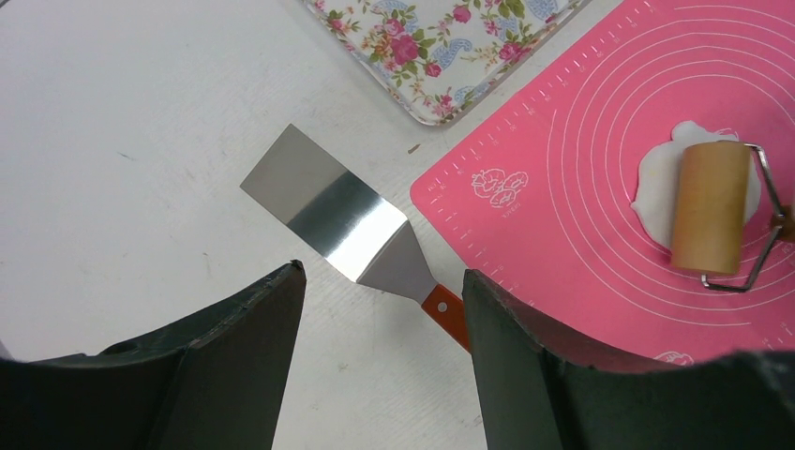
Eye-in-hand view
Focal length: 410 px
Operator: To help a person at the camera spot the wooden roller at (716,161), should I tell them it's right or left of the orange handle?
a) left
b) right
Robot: b
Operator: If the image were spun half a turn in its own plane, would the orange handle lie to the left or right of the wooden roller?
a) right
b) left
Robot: a
